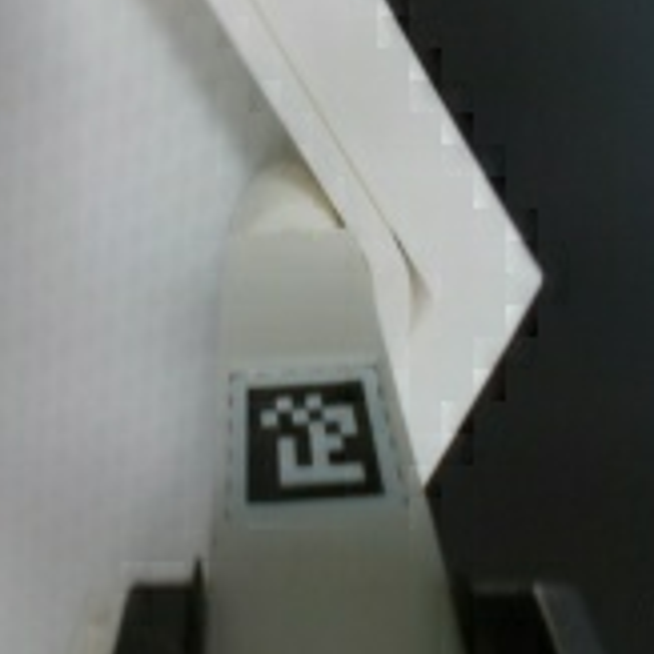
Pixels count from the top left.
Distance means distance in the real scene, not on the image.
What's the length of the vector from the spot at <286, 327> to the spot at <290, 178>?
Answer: 0.060 meters
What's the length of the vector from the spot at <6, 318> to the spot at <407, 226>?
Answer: 0.115 meters
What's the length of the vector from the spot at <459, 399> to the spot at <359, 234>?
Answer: 0.038 meters
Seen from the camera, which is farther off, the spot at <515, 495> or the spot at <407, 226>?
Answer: the spot at <515, 495>
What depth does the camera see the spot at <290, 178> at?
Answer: 0.168 meters
